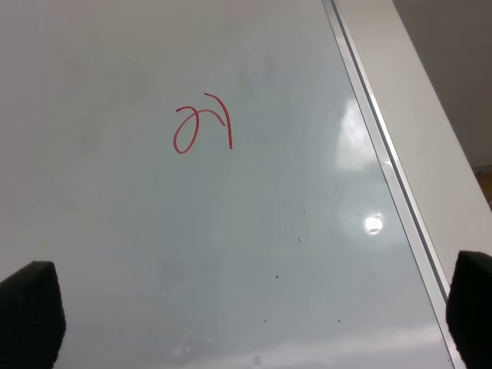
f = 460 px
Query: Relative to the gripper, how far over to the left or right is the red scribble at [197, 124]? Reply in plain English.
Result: Best guess: 0.049 m to the left.
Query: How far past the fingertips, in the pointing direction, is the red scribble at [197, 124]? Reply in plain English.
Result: The red scribble at [197, 124]: 0.349 m.
